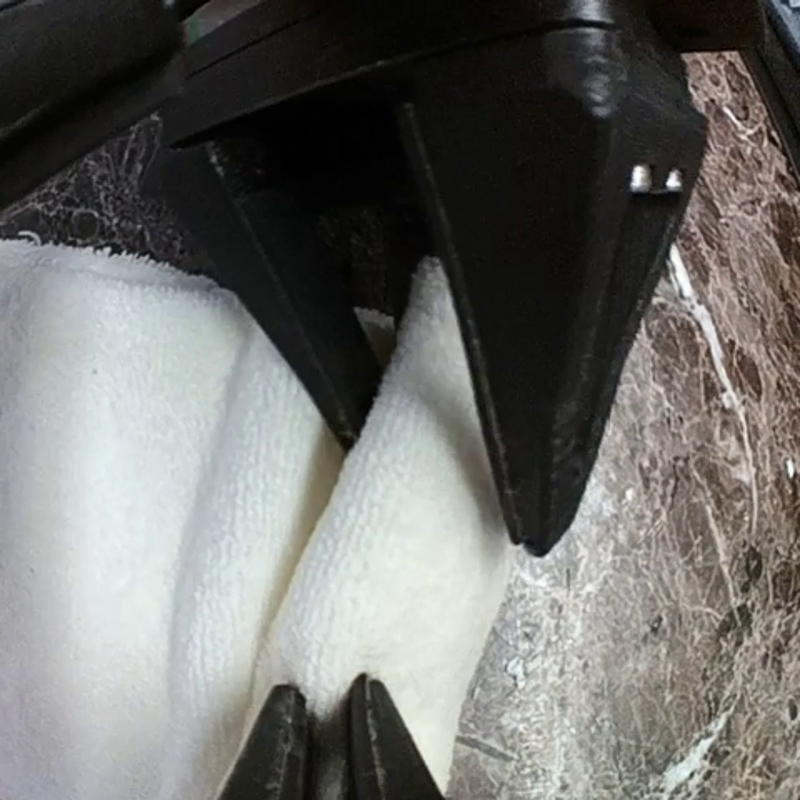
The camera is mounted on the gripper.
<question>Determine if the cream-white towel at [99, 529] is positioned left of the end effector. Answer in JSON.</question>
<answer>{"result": true}</answer>
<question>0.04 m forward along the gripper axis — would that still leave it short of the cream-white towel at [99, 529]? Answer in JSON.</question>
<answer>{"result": false}</answer>
